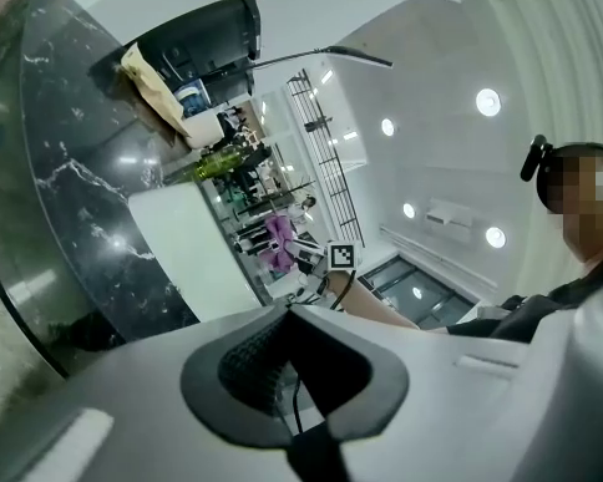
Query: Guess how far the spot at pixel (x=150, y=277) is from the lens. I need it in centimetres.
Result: It's roughly 14.8 centimetres from the lens.
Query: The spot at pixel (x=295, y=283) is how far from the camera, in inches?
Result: Depth: 117.7 inches.
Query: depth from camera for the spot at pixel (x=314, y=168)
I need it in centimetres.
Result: 573.9 centimetres, roughly.
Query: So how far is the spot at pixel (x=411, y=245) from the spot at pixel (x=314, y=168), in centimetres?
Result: ~412.9 centimetres
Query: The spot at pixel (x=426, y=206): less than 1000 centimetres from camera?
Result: Yes
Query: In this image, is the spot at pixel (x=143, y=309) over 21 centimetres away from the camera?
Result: No
